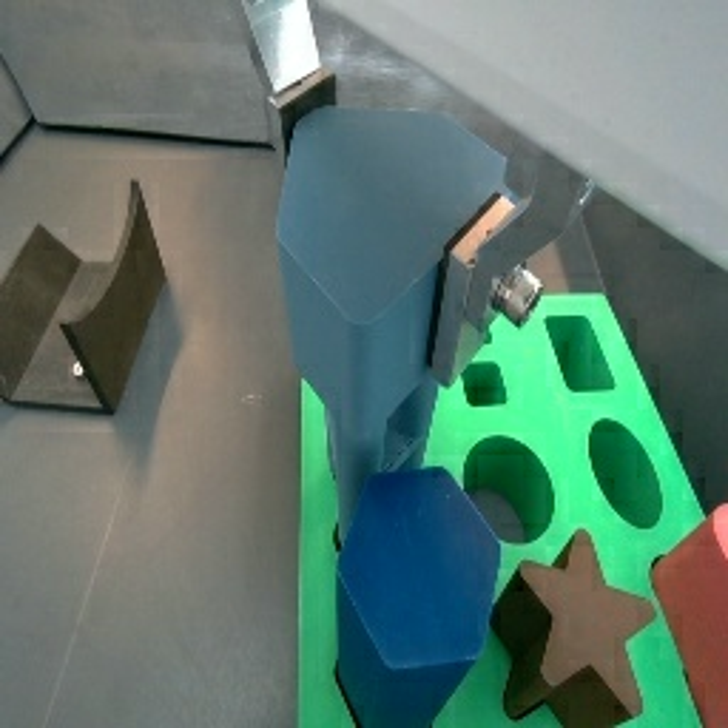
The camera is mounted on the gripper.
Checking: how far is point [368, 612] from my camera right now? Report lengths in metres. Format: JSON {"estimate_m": 0.124}
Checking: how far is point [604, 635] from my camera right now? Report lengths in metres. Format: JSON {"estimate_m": 0.170}
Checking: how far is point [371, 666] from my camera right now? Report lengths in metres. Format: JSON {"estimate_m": 0.134}
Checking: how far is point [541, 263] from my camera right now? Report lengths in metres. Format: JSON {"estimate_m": 0.427}
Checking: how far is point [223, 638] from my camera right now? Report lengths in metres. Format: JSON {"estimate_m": 0.259}
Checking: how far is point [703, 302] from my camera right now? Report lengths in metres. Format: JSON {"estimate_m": 0.311}
